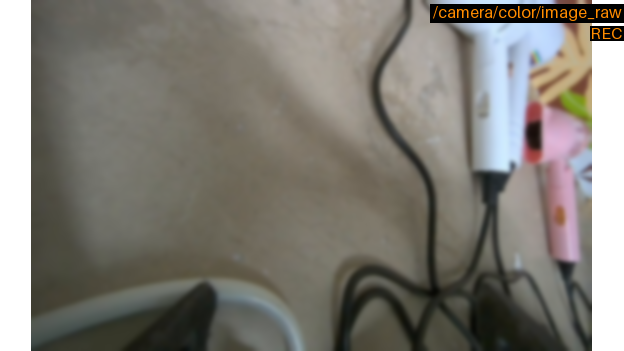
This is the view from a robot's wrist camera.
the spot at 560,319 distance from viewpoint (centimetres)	34.7
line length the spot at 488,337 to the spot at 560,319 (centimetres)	41.4
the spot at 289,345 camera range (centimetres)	12.9
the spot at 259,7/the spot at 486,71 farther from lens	spot at 486,71
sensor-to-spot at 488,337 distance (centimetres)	8.6
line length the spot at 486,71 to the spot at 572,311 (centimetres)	40.2
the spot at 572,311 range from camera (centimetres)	37.8
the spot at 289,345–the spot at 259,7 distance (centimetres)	15.4
